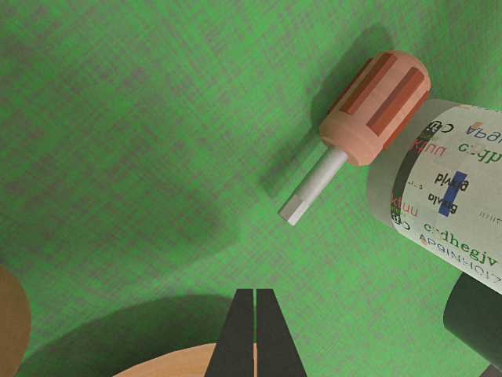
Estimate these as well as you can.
Estimate the straight-line distance from the gripper tips to the screwdriver. I need it in millimetres. Roughly is fine. Digits only.
72
The surface at (311, 36) on the left side of the tool?
Nope
How far does the hand have to reach forward to get level with the surface at (382, 290)? I need it in millimetres. Roughly is fine. Digits only.
61
Looking at the gripper, is the surface at (329, 164) off to its left or its right?
right
Is the surface at (329, 164) beyond where the jaws end up after a 16 millimetres advance along their pointing direction?
Yep
